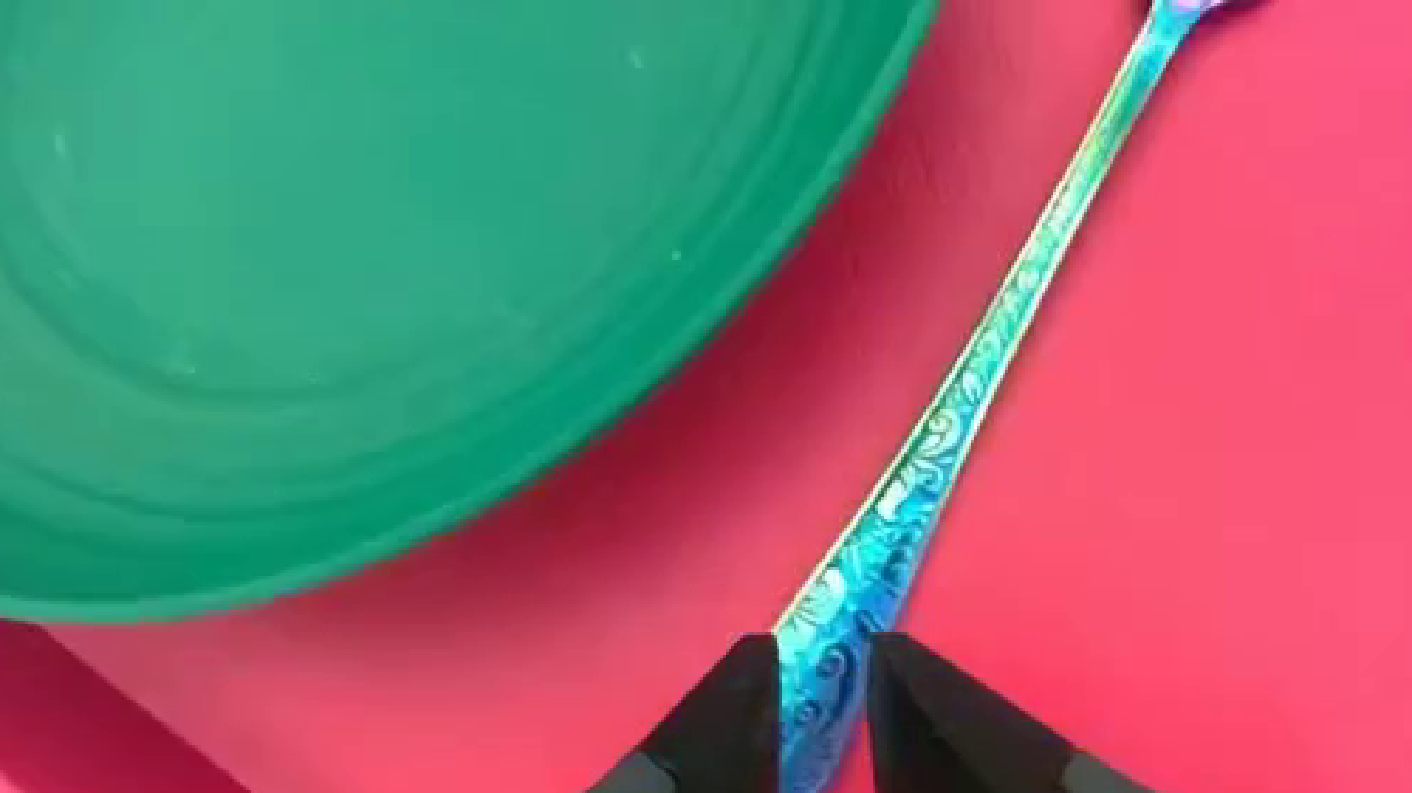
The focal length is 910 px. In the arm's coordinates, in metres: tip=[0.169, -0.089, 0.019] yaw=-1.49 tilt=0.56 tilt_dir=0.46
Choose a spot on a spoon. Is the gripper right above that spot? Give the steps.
Spoon: at (854, 591)
Where the gripper would land: (838, 663)
Error right in the picture: about 0.002 m
Error up in the picture: about 0.010 m
Picture right, in the arm's axes = (cos(yaw), sin(yaw)) = (cos(-1.49), sin(-1.49)) = (0.081, -0.997)
Picture up, in the arm's axes = (-sin(yaw), cos(yaw)) = (0.997, 0.081)
Move = error right * picture right + error up * picture up = 0.002 * (0.081, -0.997) + 0.010 * (0.997, 0.081) = (0.010, -0.001) m
New position = tip + move = (0.169, -0.089) + (0.010, -0.001) = (0.179, -0.090) m
Length of the move = sqrt(0.010^2 + (-0.001)^2) = 0.010 m
Lined up (within 0.02 m)? 0.010 < 0.02, so yes
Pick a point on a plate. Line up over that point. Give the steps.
Plate: at (278, 255)
Where the gripper would land: (838, 663)
Error right in the picture: about -0.098 m
Error up in the picture: about 0.070 m
Picture right, in the arm's axes = (cos(yaw), sin(yaw)) = (cos(-1.49), sin(-1.49)) = (0.081, -0.997)
Picture up, in the arm's axes = (-sin(yaw), cos(yaw)) = (0.997, 0.081)
Move = error right * picture right + error up * picture up = -0.098 * (0.081, -0.997) + 0.070 * (0.997, 0.081) = (0.062, 0.103) m
New position = tip + move = (0.169, -0.089) + (0.062, 0.103) = (0.231, 0.014) m
Length of the move = sqrt(0.062^2 + 0.103^2) = 0.120 m
Lined up to begin with (within 0.02 m)? 0.120 >= 0.02, so no
